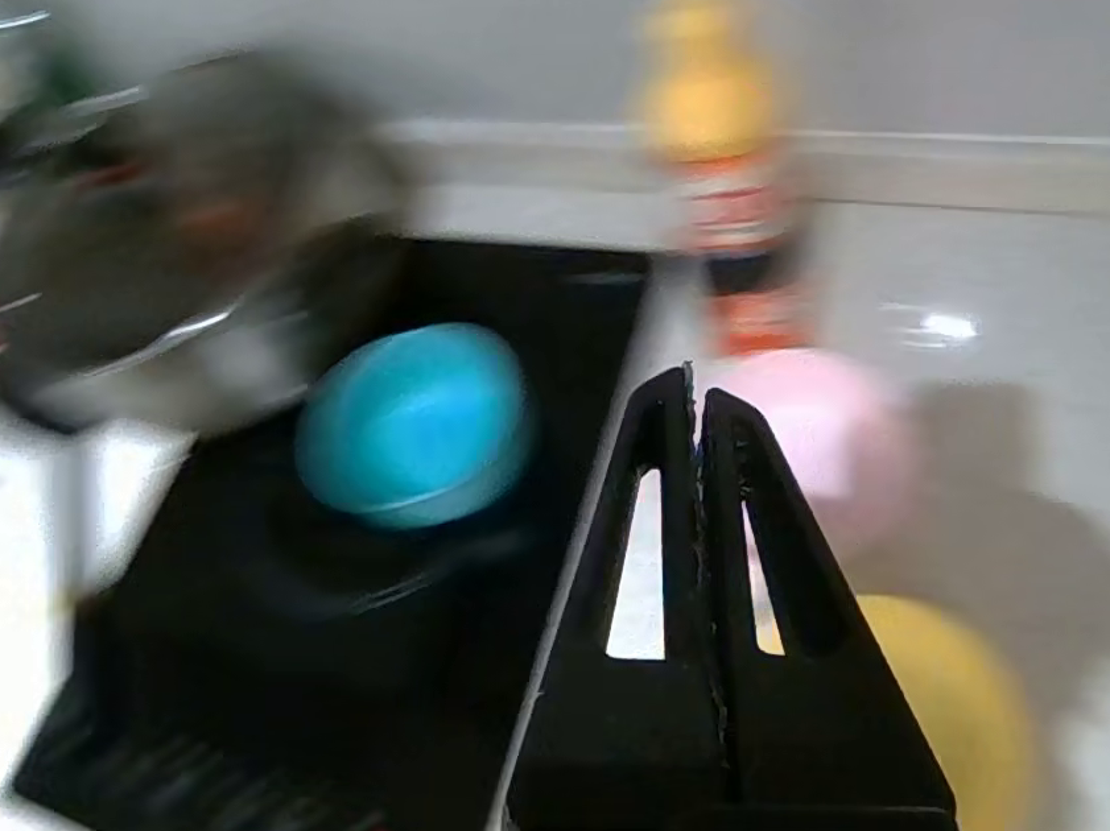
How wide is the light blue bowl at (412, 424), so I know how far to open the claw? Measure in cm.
Around 15 cm.

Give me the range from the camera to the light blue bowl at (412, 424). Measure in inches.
Around 21 in.

